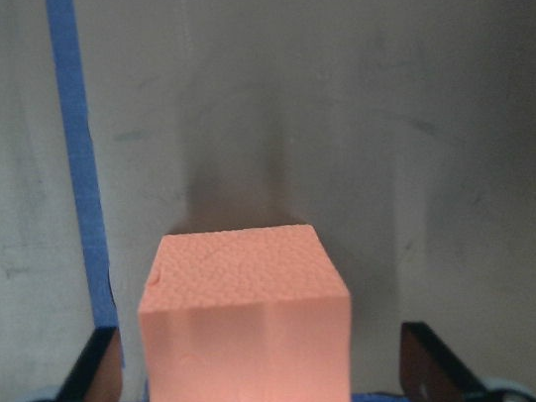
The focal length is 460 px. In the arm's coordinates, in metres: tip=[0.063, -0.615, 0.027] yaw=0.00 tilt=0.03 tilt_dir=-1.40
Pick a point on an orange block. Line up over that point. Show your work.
Orange block: pixel (246, 307)
Going straight down, the gripper lands at: (257, 335)
Gap right in the picture: about -0.005 m
Gap up in the picture: about 0.026 m
Picture right, in the arm's axes = (cos(yaw), sin(yaw)) = (cos(0.00), sin(0.00)) = (1.000, 0.000)
Picture up, in the arm's axes = (-sin(yaw), cos(yaw)) = (0.000, 1.000)
Move = gap right * picture right + gap up * picture up = -0.005 * (1.000, 0.000) + 0.026 * (0.000, 1.000) = (-0.005, 0.026) m
Target = tip + move = (0.063, -0.615) + (-0.005, 0.026) = (0.058, -0.589) m
Distance to move = sqrt((-0.005)^2 + 0.026^2) = 0.026 m
Lined up already (within 0.02 m)? 0.026 >= 0.02, so no
